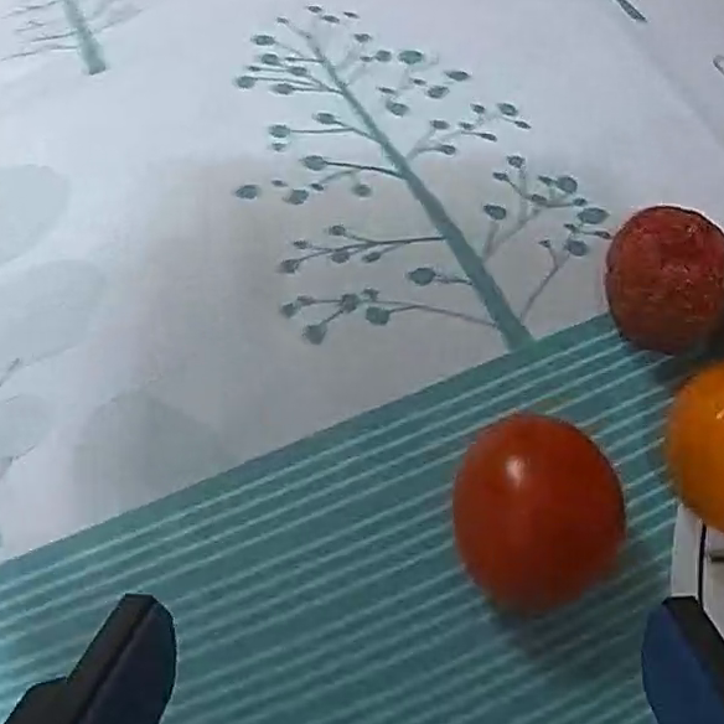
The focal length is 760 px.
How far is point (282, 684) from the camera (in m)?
0.142
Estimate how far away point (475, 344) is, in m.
0.170
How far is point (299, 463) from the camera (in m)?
0.159
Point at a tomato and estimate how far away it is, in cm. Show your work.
Location: (537, 502)
Opposite edges: (478, 434), (588, 587)
Size in pixels = sqrt((588 - 478)^2 + (587 - 434)^2) = 188 px
Physical size: about 3.5 cm
Depth = focal length * physical size / size in pixels = 760 * 3.5 / 188 = 14.1 cm
